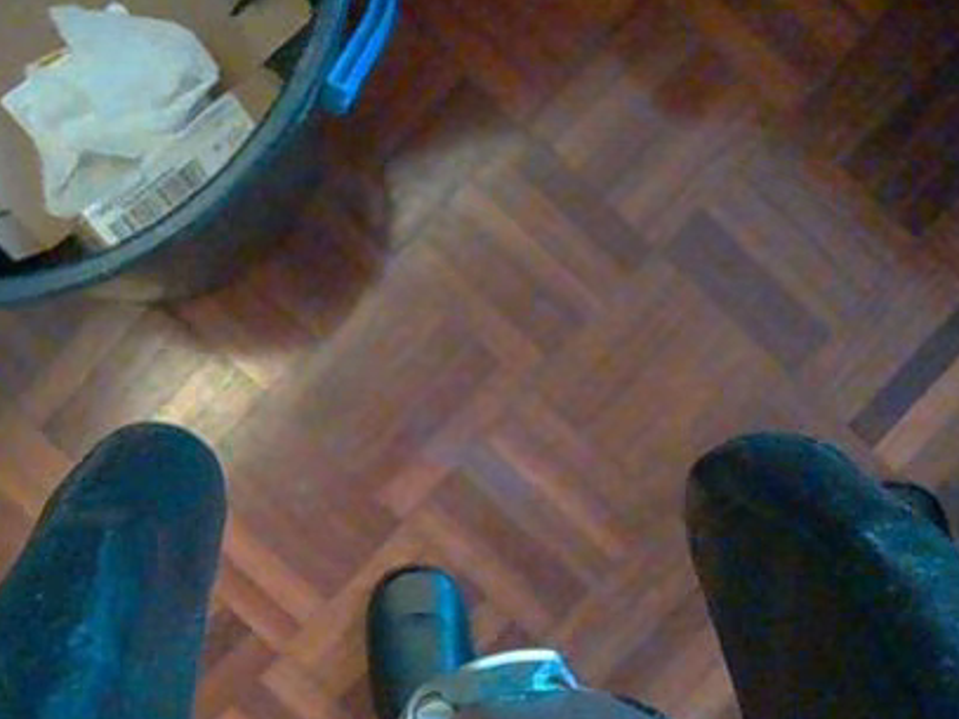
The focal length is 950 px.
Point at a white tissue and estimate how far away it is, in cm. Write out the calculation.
Location: (135, 76)
Edges: (36, 141), (170, 22)
Apparent size = √((170 - 36)² + (141 - 22)²) = 179 px
True size ≈ 9.2 cm
Depth = focal length · true size / apparent size = 950 · 9.2 / 179 = 48.8 cm
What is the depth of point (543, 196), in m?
0.623
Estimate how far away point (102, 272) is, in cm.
37.0
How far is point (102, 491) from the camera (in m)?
0.080
